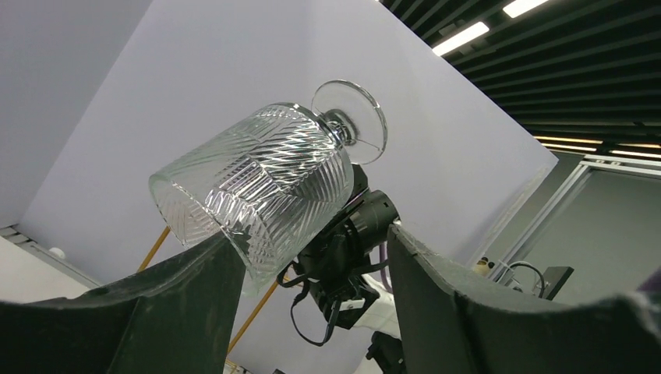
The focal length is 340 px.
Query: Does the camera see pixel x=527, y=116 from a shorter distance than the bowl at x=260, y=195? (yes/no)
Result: no
